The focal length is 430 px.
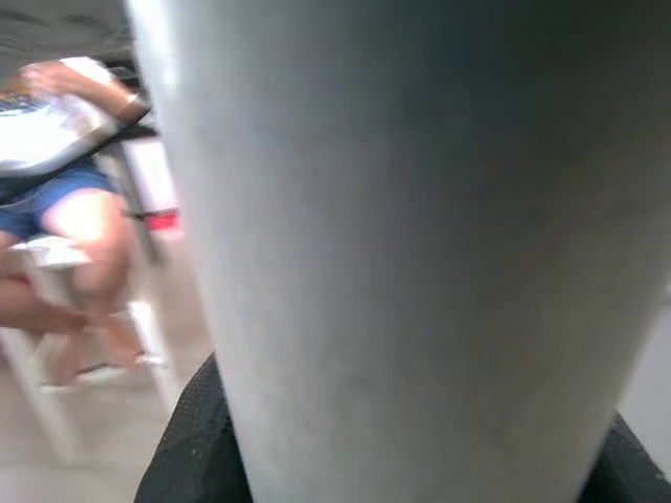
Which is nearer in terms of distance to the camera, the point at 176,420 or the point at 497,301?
the point at 497,301

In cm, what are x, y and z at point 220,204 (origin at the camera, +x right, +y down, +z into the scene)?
(-1.5, -0.5, 5.2)

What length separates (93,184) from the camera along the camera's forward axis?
957 mm

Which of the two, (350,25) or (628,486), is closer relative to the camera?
(350,25)

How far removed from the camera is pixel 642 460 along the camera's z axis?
63 millimetres

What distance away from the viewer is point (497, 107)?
0.130 feet

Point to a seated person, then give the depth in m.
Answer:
(88, 218), 0.922 m

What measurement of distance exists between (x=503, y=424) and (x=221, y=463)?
0.040 metres

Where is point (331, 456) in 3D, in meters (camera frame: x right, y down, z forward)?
(-0.001, 0.029, 0.059)

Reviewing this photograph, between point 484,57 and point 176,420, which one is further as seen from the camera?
point 176,420

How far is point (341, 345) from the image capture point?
0.052 metres

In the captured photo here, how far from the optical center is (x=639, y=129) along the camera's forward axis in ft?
0.135

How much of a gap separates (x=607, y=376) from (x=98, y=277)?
106.9cm

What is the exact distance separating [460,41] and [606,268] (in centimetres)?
3.0

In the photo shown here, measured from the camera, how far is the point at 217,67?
4.5cm

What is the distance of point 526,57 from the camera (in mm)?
38

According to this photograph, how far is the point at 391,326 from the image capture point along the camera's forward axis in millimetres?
50

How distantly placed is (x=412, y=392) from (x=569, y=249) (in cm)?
2.5
